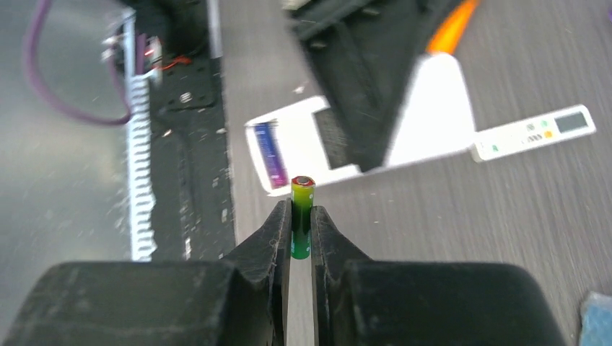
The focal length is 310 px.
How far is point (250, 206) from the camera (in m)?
0.388
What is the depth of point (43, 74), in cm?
41.9
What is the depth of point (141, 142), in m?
0.400
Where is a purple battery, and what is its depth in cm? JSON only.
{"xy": [277, 173], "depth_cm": 20.5}
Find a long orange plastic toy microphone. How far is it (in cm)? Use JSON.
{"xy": [447, 37], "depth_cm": 38.6}
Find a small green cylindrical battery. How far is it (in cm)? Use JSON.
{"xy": [302, 184], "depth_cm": 12.8}
